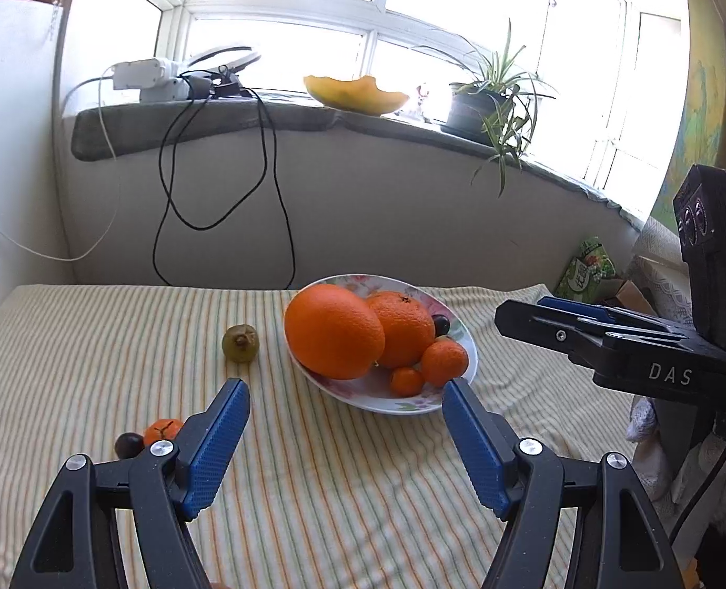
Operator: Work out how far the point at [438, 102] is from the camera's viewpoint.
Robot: Around 43.8 in.
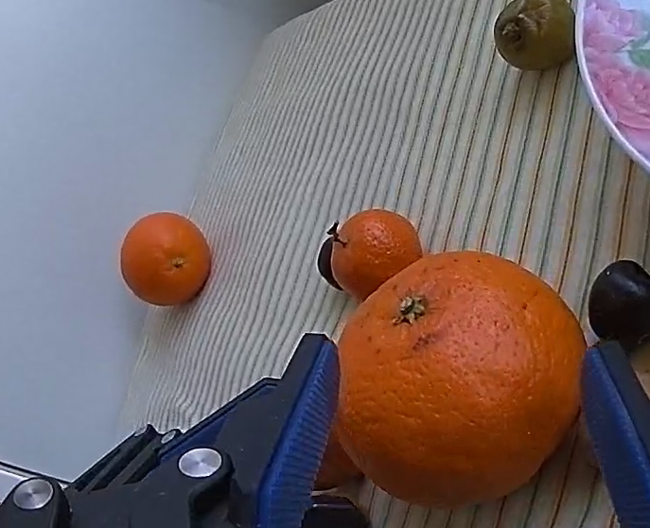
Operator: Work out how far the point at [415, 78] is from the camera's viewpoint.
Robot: Around 11.0 in.
